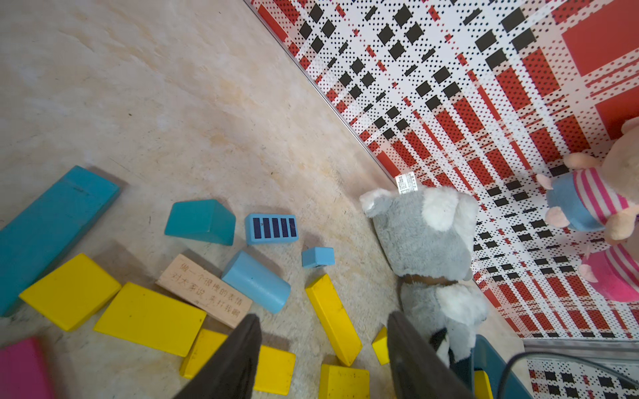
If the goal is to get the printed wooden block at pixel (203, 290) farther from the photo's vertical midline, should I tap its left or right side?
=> Right
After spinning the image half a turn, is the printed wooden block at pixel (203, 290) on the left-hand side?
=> No
